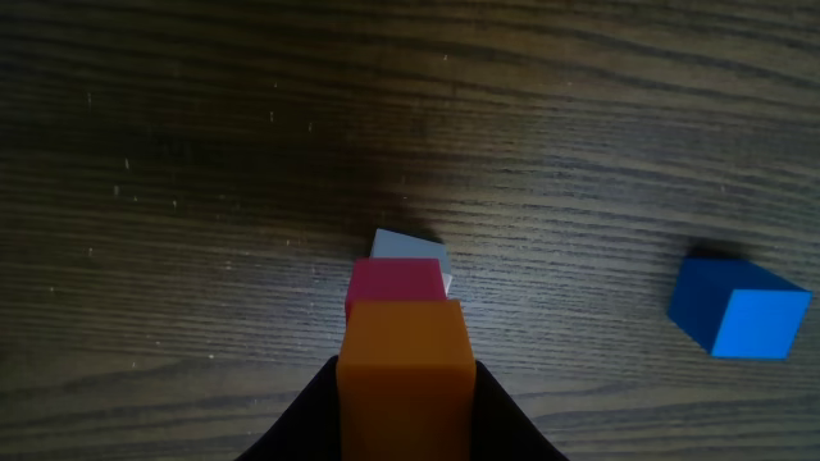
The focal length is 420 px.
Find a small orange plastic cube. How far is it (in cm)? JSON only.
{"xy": [404, 359], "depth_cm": 8.0}
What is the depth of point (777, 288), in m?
0.13
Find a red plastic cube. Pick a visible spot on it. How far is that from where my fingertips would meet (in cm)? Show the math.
Where the fingertips would meet: at (401, 385), depth: about 9.6 cm
Red plastic cube: at (393, 278), depth: about 11.4 cm
Forward = object depth - fingertip depth = 11.4 - 9.6 = 1.8 cm
Right of the fingertips: about -0.2 cm
Down from the fingertips: about -2.3 cm
Total distance = sqrt(forward^2 + right^2 + down^2) = sqrt(1.8^2 + (-0.2)^2 + (-2.3)^2) = 2.9 cm
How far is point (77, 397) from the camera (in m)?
0.18
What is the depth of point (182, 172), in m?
0.14
